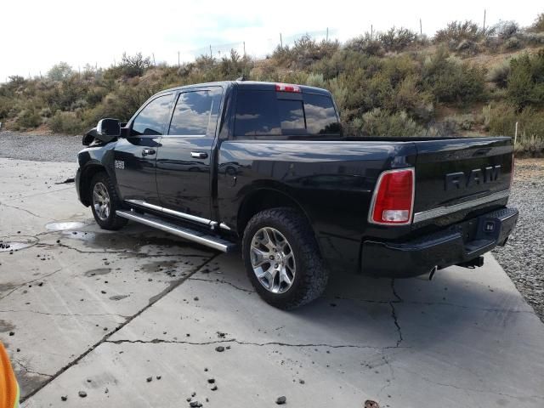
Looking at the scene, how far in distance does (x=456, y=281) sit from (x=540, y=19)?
22.5 metres

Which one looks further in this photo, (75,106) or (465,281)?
(75,106)

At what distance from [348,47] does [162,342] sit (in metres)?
22.0

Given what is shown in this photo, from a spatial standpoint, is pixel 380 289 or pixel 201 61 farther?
pixel 201 61

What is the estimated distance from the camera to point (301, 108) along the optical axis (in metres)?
4.69

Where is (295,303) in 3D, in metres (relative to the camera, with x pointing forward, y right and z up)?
(3.57, 0.19, -0.82)

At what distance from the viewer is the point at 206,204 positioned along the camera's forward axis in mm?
4316

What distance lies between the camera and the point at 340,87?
1616 centimetres

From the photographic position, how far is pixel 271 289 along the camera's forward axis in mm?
3752

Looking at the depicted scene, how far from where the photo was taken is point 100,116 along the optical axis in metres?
22.4

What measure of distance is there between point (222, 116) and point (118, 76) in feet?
101

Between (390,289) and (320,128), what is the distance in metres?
1.90

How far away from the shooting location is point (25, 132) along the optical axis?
2572cm

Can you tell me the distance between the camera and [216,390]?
8.78 feet

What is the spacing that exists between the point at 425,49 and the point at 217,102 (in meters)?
20.7

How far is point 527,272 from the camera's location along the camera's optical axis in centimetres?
450

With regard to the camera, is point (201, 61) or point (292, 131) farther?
point (201, 61)

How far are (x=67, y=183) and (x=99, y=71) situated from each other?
30.6 meters

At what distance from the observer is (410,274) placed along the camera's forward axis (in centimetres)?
296

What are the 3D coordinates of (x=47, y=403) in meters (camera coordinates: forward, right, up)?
(2.54, -1.32, -1.17)

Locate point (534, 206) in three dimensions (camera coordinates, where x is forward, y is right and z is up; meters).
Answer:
(7.04, 4.26, -0.03)

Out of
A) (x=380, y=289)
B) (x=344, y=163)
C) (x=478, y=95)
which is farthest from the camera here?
(x=478, y=95)

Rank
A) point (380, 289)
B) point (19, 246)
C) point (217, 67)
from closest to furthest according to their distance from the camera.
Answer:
1. point (380, 289)
2. point (19, 246)
3. point (217, 67)
